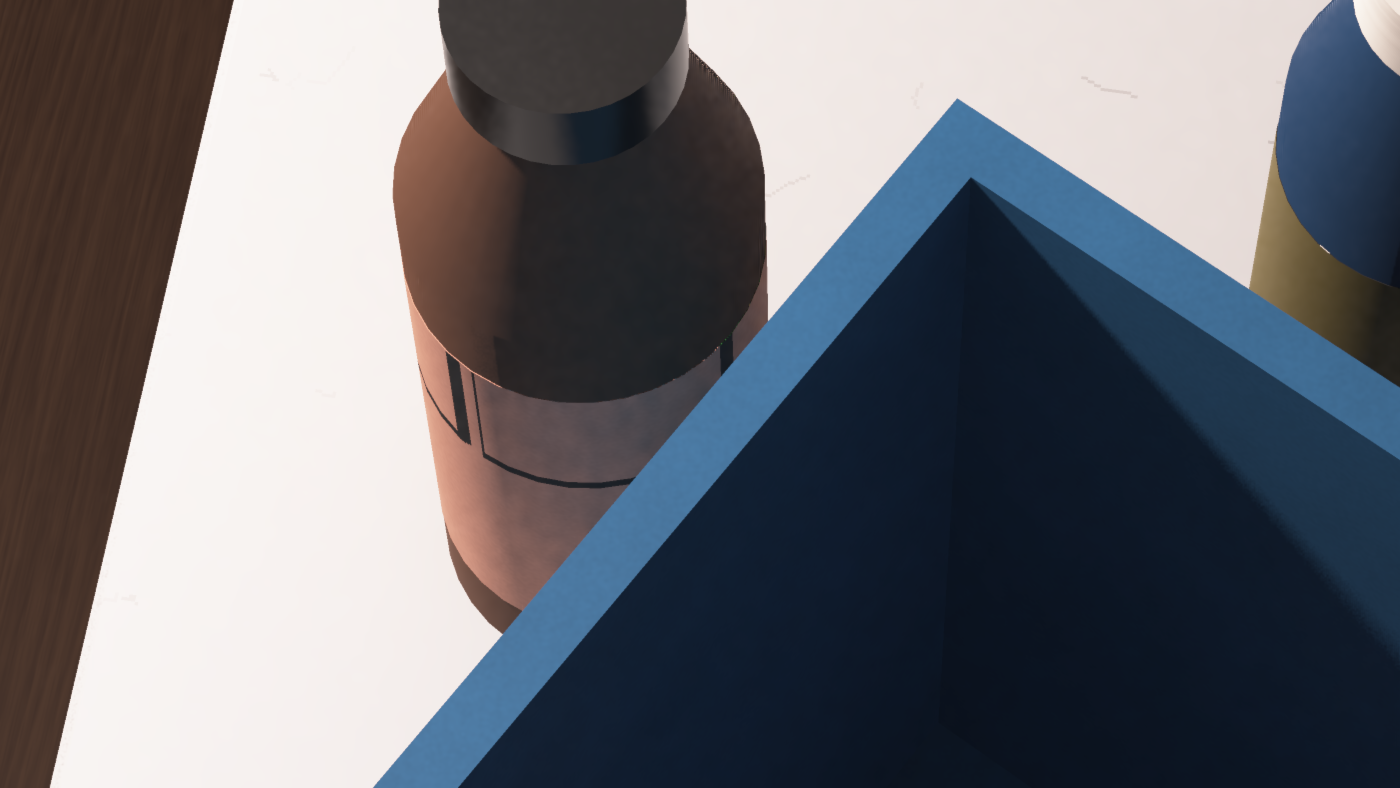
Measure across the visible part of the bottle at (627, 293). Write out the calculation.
Actual size ~ 4.7 cm
Edge pixels: (412, 325), (766, 273)
Size in the image = sqrt((766 - 412)**2 + (325 - 273)**2) = 358 px
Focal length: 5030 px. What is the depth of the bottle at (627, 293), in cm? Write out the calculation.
Distance = focal length * actual size / size in the image = 5030 * 4.7 / 358 = 66.0 cm
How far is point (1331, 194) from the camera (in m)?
0.657
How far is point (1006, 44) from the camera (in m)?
0.775
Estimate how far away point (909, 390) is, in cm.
60.5
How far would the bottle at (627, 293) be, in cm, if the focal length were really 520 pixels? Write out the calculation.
Distance = focal length * actual size / size in the image = 520 * 4.7 / 358 = 6.8 cm
